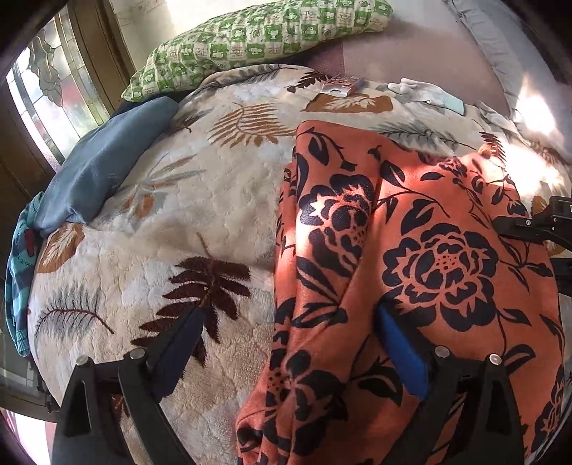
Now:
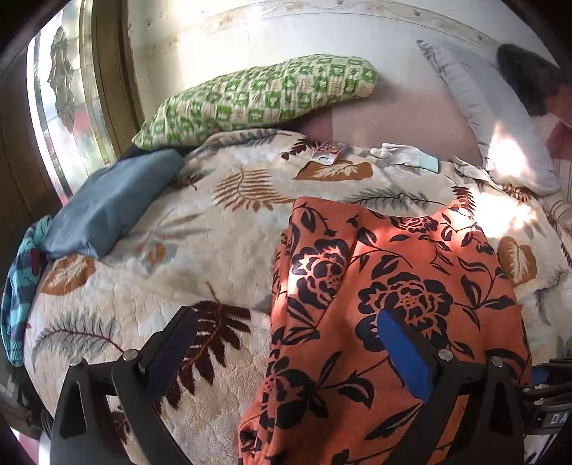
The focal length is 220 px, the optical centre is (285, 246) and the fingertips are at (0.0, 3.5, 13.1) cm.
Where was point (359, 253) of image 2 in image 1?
[386, 194]
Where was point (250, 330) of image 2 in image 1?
[250, 293]
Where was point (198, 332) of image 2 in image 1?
[187, 299]
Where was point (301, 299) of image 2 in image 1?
[318, 261]
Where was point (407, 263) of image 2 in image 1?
[442, 211]
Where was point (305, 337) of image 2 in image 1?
[325, 319]
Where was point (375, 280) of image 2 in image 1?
[405, 236]
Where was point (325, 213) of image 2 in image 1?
[339, 140]
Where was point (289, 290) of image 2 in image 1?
[298, 245]
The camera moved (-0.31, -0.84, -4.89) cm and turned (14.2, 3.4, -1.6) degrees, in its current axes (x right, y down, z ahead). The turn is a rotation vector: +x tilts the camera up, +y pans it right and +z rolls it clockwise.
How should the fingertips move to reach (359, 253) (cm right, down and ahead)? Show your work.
Same point in image 1: (386, 194)
Lens distortion: too large to triangulate
Depth by eye ≈ 17.7 cm
Right of the camera ≈ 6.3 cm
Down from the camera ≈ 0.6 cm
From the fingertips = (right, down, depth) - fingertips = (6.3, 0.6, 17.7) - (0.0, 3.5, 13.1) = (6.3, -2.9, 4.6) cm
Would closing now pinch that exact spot? no
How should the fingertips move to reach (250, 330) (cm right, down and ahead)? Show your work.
Same point in image 1: (250, 293)
Lens distortion: too large to triangulate
Depth by eye ≈ 17.9 cm
Right of the camera ≈ -3.0 cm
Down from the camera ≈ 7.3 cm
From the fingertips = (right, down, depth) - fingertips = (-3.0, 7.3, 17.9) - (0.0, 3.5, 13.1) = (-3.0, 3.8, 4.8) cm
Would closing now pinch that exact spot? no
